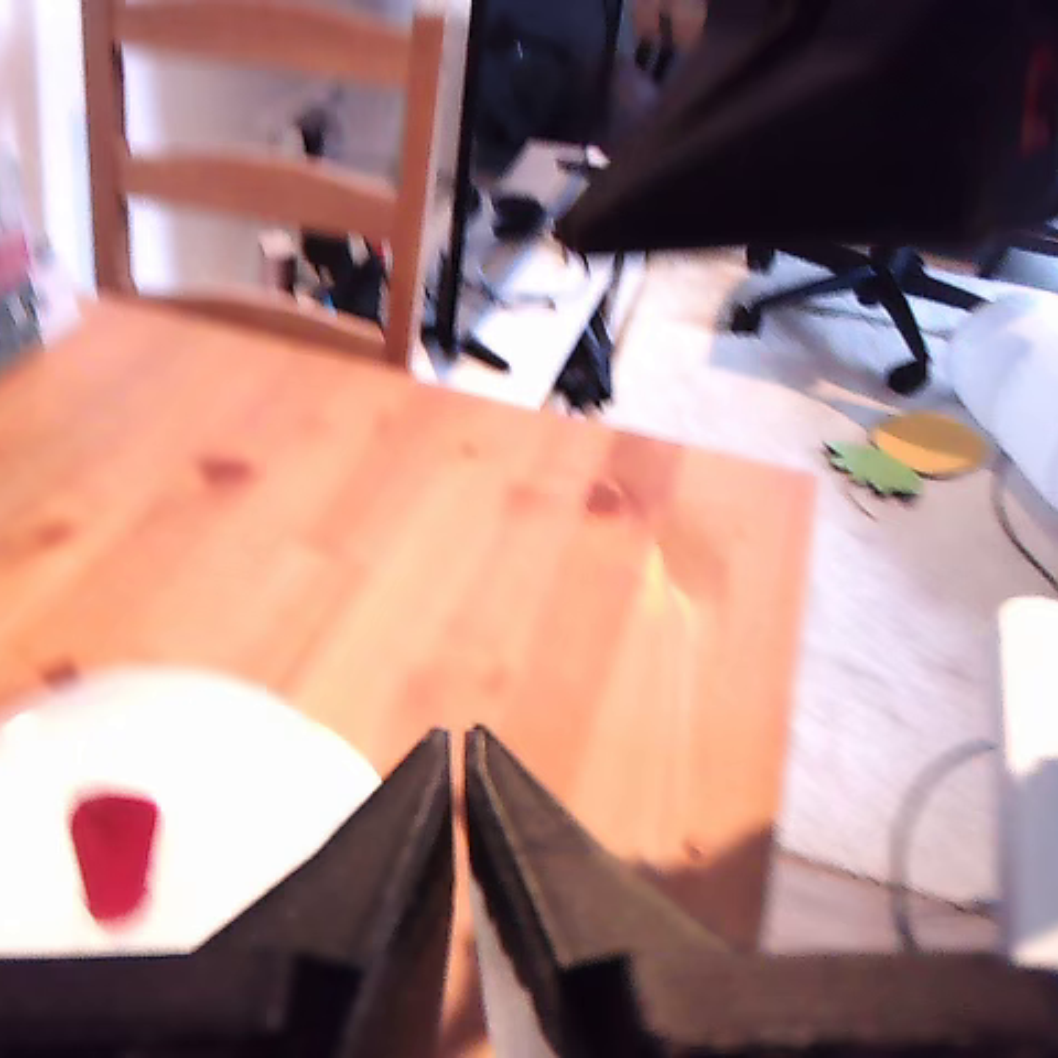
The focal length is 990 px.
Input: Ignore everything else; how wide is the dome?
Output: Roughly 0.8 inches
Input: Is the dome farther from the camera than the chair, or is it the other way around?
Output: The chair
